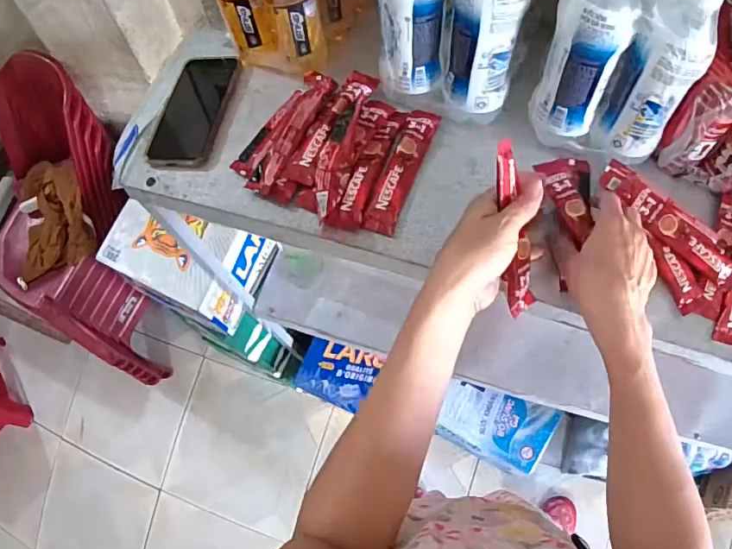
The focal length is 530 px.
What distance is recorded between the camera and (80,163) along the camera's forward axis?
86.6 cm

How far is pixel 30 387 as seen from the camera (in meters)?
1.498

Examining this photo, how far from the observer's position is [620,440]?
34.2 cm

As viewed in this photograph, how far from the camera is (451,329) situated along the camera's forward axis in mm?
359

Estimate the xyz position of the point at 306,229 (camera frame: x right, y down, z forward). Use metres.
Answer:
(-0.055, -0.042, 0.482)

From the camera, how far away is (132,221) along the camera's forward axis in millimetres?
833

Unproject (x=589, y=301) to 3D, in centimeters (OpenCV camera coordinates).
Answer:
(16.0, 1.8, 35.7)

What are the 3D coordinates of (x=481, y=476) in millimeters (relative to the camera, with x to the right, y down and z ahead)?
(292, 523, 1278)

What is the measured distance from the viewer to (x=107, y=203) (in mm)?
948

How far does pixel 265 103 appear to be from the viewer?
541 mm

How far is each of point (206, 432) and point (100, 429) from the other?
0.372m

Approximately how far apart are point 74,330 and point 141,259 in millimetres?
417

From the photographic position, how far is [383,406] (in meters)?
0.354

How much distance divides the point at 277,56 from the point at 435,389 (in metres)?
0.377

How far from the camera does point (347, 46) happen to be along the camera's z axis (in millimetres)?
572
